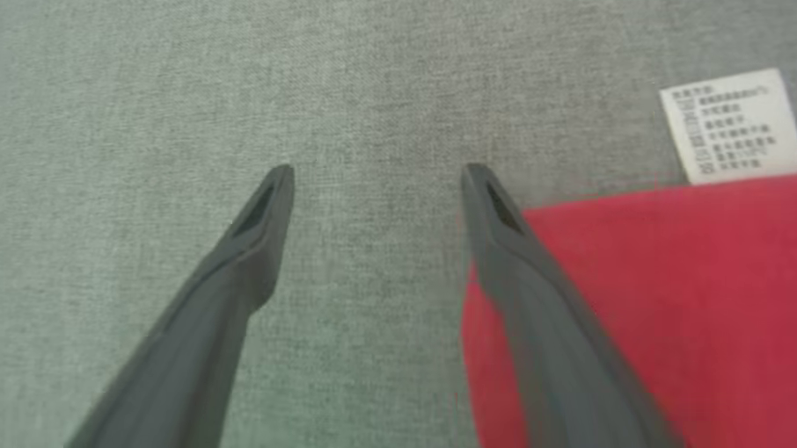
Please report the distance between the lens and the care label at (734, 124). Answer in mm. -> About 97 mm.
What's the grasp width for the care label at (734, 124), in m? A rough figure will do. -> Best guess: 0.03 m.
